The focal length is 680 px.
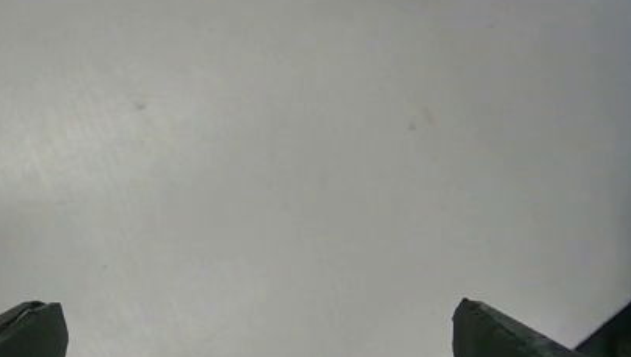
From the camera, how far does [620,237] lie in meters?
0.593

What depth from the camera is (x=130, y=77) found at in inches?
13.47

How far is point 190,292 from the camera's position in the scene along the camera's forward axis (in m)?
0.366

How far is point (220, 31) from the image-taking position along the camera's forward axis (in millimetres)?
370

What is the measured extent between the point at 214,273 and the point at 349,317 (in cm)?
10.3

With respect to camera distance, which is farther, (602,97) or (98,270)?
(602,97)

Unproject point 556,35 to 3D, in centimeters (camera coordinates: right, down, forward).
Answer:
(18.3, -10.9, 52.9)

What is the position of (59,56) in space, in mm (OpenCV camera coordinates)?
(-125, -60, 322)

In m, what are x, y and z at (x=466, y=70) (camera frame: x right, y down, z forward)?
(0.105, -0.075, 0.477)

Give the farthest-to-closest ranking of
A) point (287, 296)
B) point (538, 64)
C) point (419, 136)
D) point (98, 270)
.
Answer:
point (538, 64) > point (419, 136) > point (287, 296) > point (98, 270)

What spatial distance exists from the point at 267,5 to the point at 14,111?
0.503 feet

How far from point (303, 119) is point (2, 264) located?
0.188 meters

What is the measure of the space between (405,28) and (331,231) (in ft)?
0.462

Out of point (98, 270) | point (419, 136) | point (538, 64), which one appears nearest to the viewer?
point (98, 270)

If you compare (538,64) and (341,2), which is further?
(538,64)

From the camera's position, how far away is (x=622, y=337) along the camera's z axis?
598mm

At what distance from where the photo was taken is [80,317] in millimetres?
331

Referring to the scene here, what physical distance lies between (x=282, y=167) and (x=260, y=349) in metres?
0.110

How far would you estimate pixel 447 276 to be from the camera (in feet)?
1.565

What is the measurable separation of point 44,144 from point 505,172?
0.330 metres

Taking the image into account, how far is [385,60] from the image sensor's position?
43.6 cm

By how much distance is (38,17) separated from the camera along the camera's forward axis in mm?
316

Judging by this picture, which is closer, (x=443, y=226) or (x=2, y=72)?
(x=2, y=72)
